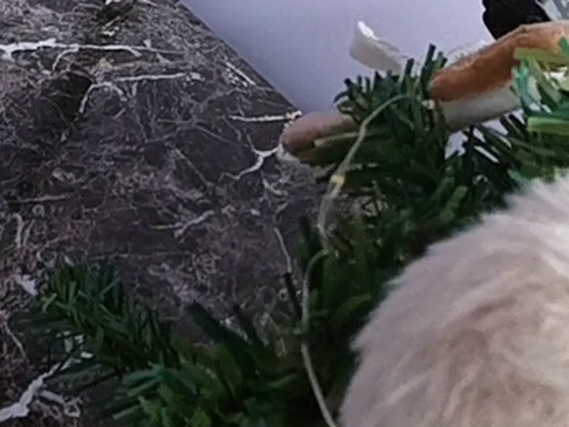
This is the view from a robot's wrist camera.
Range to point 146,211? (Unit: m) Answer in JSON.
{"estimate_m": 0.362}

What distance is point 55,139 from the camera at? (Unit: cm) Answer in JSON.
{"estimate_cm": 35.1}

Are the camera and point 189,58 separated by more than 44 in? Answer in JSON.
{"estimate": false}

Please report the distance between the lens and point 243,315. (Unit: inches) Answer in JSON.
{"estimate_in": 13.8}

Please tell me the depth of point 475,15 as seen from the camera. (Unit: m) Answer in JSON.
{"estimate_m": 0.556}

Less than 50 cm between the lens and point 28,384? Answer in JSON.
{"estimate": true}

